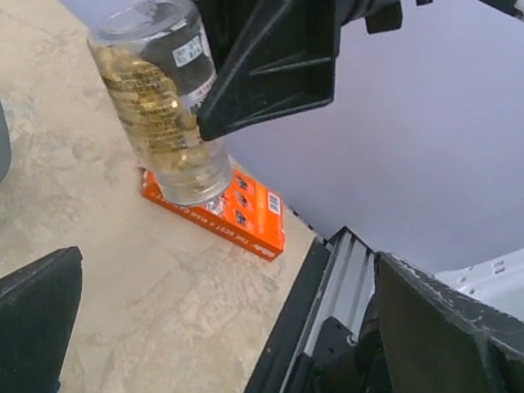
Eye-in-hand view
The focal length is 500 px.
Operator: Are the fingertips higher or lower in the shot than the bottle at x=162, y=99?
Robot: lower
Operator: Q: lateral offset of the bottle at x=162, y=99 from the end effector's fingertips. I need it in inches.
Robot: 1.2 inches to the left
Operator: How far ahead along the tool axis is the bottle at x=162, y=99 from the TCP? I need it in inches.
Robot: ~3.6 inches
